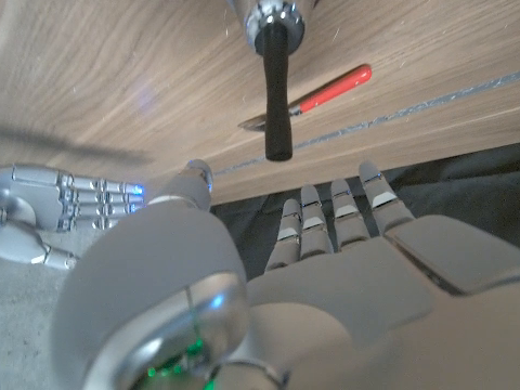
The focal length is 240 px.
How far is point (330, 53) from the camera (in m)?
0.235
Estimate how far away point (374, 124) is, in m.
0.371
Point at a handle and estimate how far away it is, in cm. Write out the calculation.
Pixel: (359, 76)
Edge pixels: (299, 106), (371, 70)
Size in pixels = sqrt((371 - 299)**2 + (106 - 70)**2) = 80 px
Actual size ~ 8.7 cm
Depth = focal length * actual size / size in pixels = 240 * 8.7 / 80 = 26.1 cm
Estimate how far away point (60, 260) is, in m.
0.328
